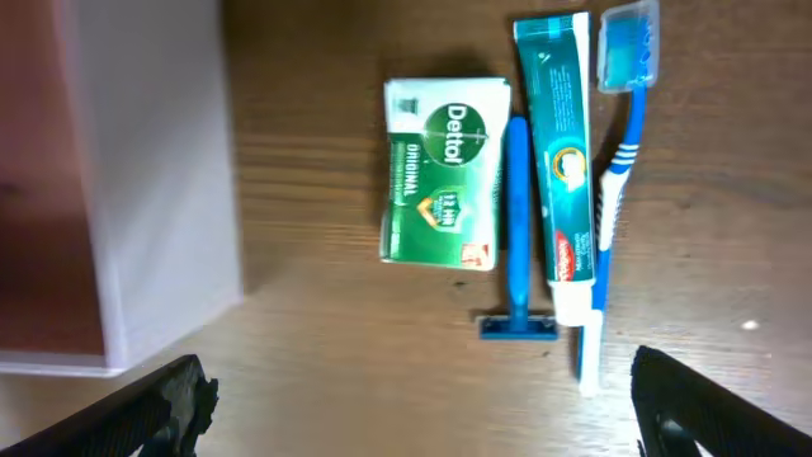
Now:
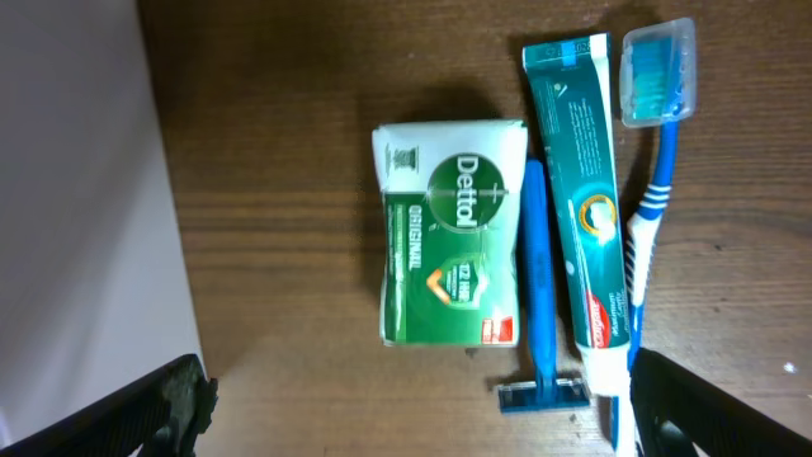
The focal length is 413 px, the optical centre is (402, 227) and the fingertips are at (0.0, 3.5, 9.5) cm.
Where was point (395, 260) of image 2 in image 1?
[394, 189]
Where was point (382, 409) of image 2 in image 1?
[380, 327]
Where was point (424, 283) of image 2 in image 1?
[415, 208]
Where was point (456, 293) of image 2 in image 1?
[441, 218]
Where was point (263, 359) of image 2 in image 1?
[289, 277]
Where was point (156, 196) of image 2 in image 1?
[217, 133]
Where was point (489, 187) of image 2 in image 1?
[473, 131]
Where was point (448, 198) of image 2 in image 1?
[439, 139]
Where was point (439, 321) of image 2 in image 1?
[427, 242]
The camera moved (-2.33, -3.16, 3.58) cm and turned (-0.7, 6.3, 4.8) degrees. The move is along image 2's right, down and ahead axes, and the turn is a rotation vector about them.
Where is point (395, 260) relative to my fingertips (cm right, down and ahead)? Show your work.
Same point in image 1: (394, 189)
Lens distortion: small
Corrected for the turn = (394, 189) rotated by (0.7, -6.3, -4.8) degrees = (345, 186)
Shift in y = 186 - 260 = -74 px
Pixels from centre = 186 - 227 = -41 px
Depth = (focal length · move down - pixels from centre · move ahead) / shift = (413 · (-3.16) - (-41) · 3.58) / (-74) = (-1305.08 - (-146.78)) / (-74) = -1158.3 / (-74) = 15.7 cm
Right of the camera = (x - centre x) · depth / focal length = (395 - 402) · 15.7 / 413 = -0.3 cm
Down from the camera = (y - centre y) · depth / focal length = (260 - 227) · 15.7 / 413 = 1.3 cm
From the fingertips = (right, down, depth) - fingertips = (-0.3, 1.3, 15.7) - (0.0, 3.5, 9.5) = (-0.3, -2.2, 6.2) cm
Between the fingers? no
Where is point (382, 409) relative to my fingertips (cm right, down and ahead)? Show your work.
Same point in image 1: (380, 327)
Lens distortion: small
Corrected for the turn = (380, 327) rotated by (0.7, -6.3, -4.8) degrees = (343, 326)
Shift in y = 326 - 409 = -83 px
Pixels from centre = 326 - 227 = 99 px
Depth = (focal length · move down - pixels from centre · move ahead) / shift = (413 · (-3.16) - 99 · 3.58) / (-83) = (-1305.08 - 354.42) / (-83) = -1659.5 / (-83) = 20.0 cm
Right of the camera = (x - centre x) · depth / focal length = (382 - 402) · 20.0 / 413 = -1.0 cm
Down from the camera = (y - centre y) · depth / focal length = (409 - 227) · 20.0 / 413 = 8.8 cm
From the fingertips = (right, down, depth) - fingertips = (-1.0, 8.8, 20.0) - (0.0, 3.5, 9.5) = (-1.0, 5.3, 10.5) cm
Between the fingers? no
